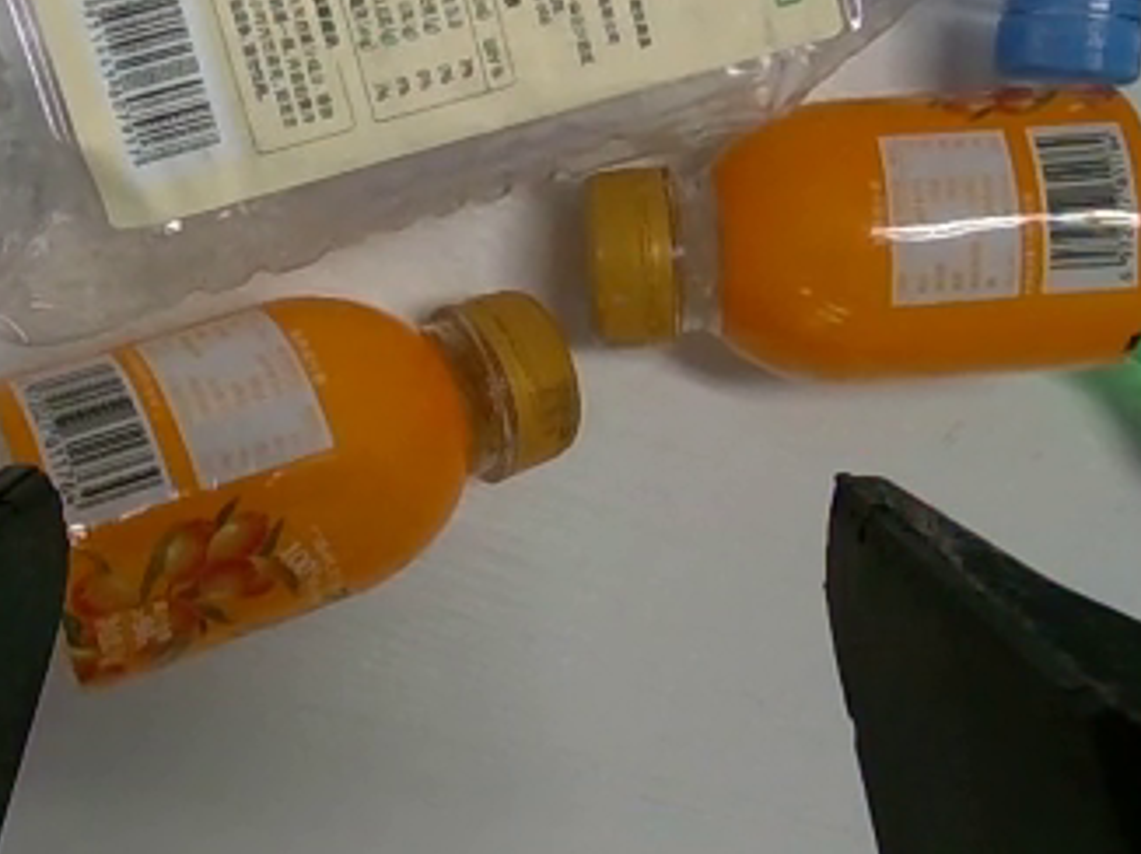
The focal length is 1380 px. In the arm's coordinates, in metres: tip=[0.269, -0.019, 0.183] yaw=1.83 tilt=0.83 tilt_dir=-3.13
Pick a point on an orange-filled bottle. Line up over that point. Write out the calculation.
Orange-filled bottle: pixel (253, 467)
Going straight down, the gripper lands at: (311, 387)
Error right in the image ≈ -0.011 m
Error up in the image ≈ -0.014 m
Image right, in the arm's axes = (cos(yaw), sin(yaw)) = (cos(1.83), sin(1.83)) = (-0.256, 0.967)
Image up, in the arm's axes = (-sin(yaw), cos(yaw)) = (-0.967, -0.256)
Move = error right · image right + error up · image up = -0.011 · (-0.256, 0.967) + (-0.014) · (-0.967, -0.256) = (0.016, -0.007) m
Target = tip + move = (0.269, -0.019) + (0.016, -0.007) = (0.285, -0.026) m
Length of the move = √(0.016² + (-0.007)²) = 0.017 m
Lined up before moving (within 0.02 m)? 0.017 < 0.02, so yes
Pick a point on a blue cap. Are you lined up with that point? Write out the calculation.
Blue cap: pixel (1062, 36)
Going straight down, the gripper lands at: (311, 387)
Error right in the image ≈ 0.170 m
Error up in the image ≈ 0.073 m
Image right, in the arm's axes = (cos(yaw), sin(yaw)) = (cos(1.83), sin(1.83)) = (-0.256, 0.967)
Image up, in the arm's axes = (-sin(yaw), cos(yaw)) = (-0.967, -0.256)
Move = error right · image right + error up · image up = 0.170 · (-0.256, 0.967) + 0.073 · (-0.967, -0.256) = (-0.114, 0.146) m
Target = tip + move = (0.269, -0.019) + (-0.114, 0.146) = (0.155, 0.127) m
Length of the move = √((-0.114)² + 0.146²) = 0.185 m
Lined up (within 0.02 m)? 0.185 ≥ 0.02, so no
